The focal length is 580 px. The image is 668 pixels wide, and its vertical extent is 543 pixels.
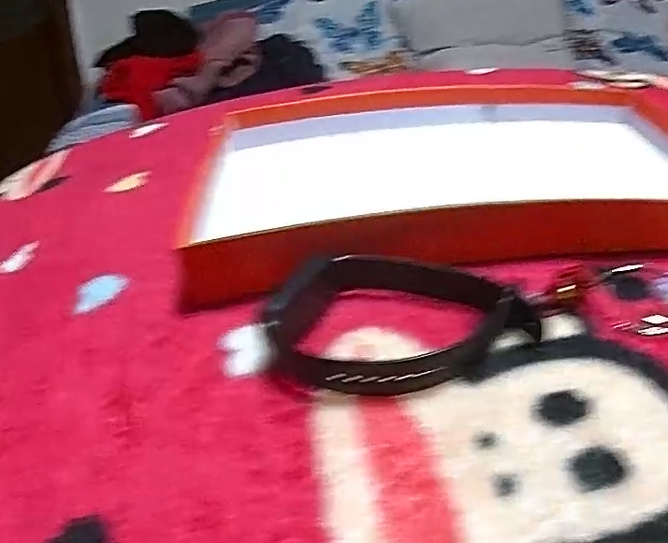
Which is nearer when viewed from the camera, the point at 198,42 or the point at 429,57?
the point at 198,42

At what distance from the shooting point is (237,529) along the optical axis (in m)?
0.157

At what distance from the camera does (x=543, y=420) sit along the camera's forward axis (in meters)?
0.172

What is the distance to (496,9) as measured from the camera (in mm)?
1733

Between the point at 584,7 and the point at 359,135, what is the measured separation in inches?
68.24

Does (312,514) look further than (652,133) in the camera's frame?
No

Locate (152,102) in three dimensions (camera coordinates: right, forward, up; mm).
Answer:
(-479, 1389, 452)

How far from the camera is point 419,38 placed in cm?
176.2

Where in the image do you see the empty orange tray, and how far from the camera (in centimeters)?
(478, 235), 24.7 centimeters

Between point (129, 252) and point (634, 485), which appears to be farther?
point (129, 252)

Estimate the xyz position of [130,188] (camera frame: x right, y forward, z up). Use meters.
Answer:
(-0.155, 0.417, 0.070)

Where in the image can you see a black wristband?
(394,343)

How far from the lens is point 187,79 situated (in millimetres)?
1470

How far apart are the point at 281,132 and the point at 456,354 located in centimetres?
26.7

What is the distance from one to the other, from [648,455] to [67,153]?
603 mm

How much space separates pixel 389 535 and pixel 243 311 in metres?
0.130

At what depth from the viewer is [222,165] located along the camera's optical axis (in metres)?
0.365

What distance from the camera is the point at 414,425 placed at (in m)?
0.179

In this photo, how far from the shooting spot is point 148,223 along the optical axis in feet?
1.155
